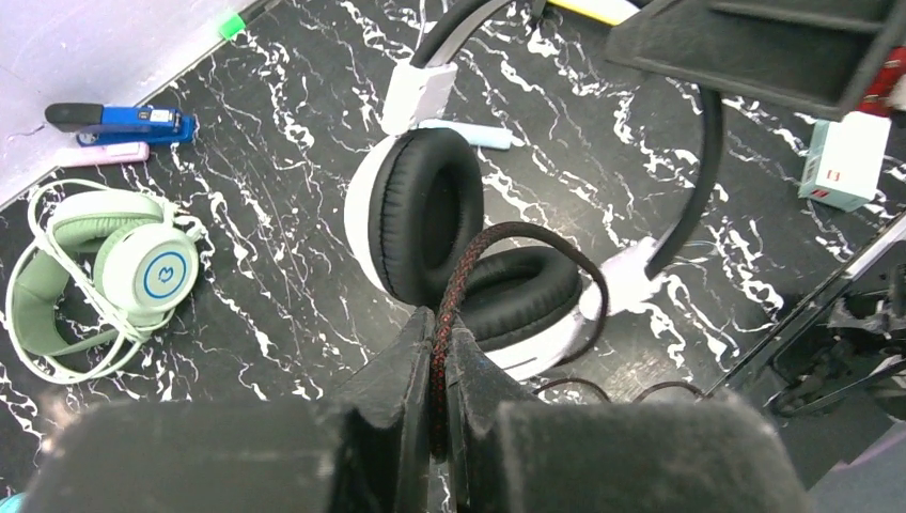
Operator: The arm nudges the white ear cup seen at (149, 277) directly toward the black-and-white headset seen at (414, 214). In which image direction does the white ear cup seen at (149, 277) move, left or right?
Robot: right
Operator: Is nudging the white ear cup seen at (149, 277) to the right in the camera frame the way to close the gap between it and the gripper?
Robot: yes
